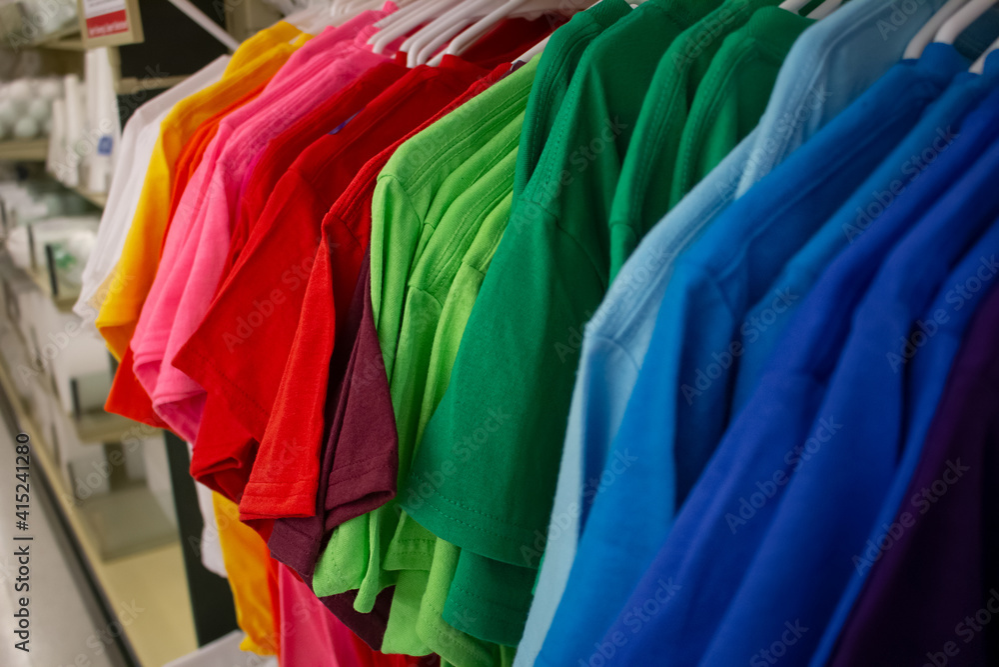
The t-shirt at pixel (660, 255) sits 53.8 cm from the camera.
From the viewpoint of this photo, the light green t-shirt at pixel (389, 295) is 68.4 cm away.
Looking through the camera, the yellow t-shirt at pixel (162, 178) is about 91.0 cm away.
